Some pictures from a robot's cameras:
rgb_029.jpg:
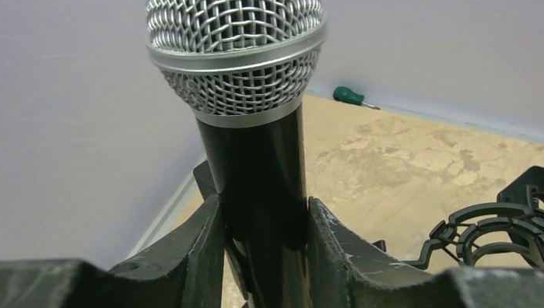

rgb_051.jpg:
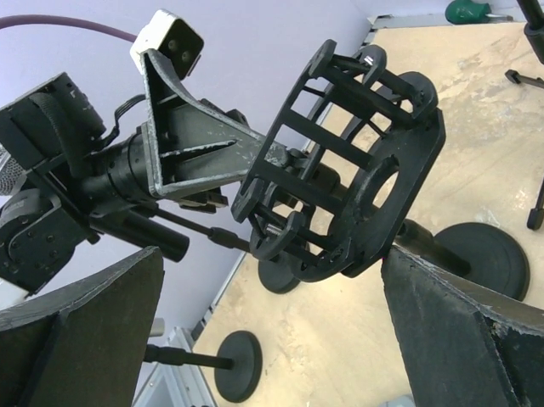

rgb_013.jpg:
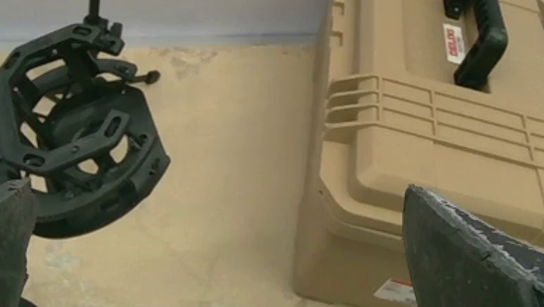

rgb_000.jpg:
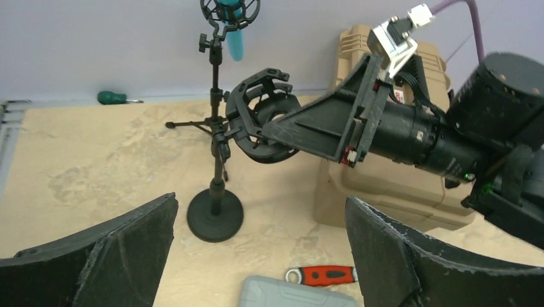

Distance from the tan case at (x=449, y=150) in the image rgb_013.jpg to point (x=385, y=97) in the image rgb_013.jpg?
6.5 cm.
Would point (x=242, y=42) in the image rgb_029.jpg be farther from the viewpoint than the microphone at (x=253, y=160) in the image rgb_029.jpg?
No.
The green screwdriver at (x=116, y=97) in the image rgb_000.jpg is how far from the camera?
64.1 cm.
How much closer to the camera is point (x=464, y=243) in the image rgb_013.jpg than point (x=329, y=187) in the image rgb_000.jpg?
32.3 cm.
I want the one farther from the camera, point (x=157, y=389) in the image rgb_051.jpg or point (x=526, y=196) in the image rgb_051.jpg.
Point (x=157, y=389) in the image rgb_051.jpg.
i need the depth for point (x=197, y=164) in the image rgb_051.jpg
23.7 cm.
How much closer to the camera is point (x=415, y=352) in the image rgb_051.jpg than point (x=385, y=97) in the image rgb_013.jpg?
38.1 cm.
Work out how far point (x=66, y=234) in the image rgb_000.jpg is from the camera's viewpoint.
47.8 cm.
